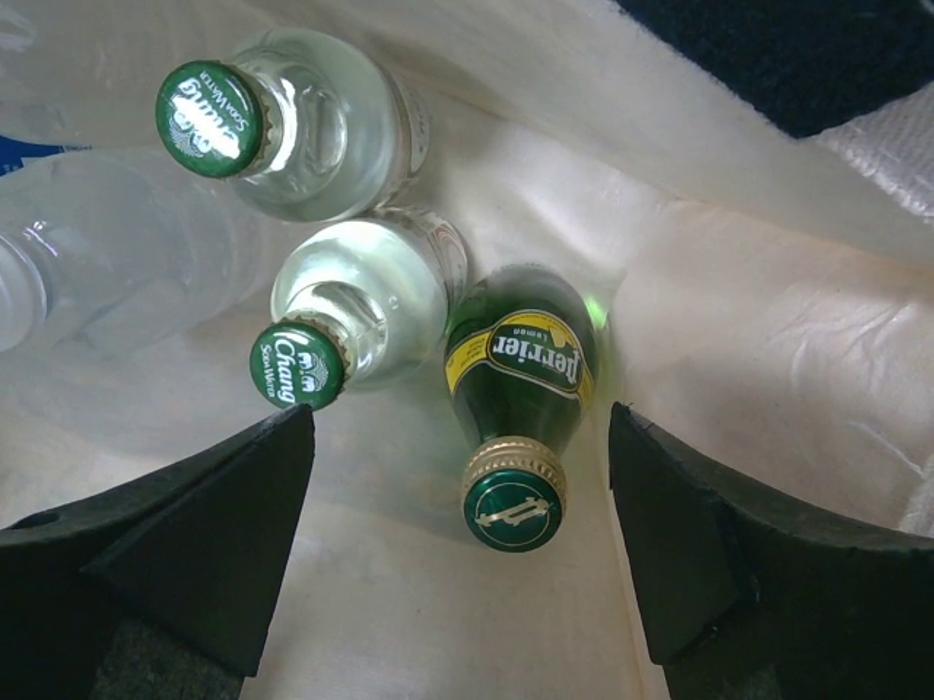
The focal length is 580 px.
Relative to the jaws, the side-to-side position of the green Perrier bottle located at column 520, row 368 is 1.9 cm to the right.
Distance from the fingertips to the beverage bottle located at column 315, row 134: 9.7 cm.
The along-axis distance from the fingertips to the green Perrier bottle located at column 520, row 368 works out to 3.5 cm.
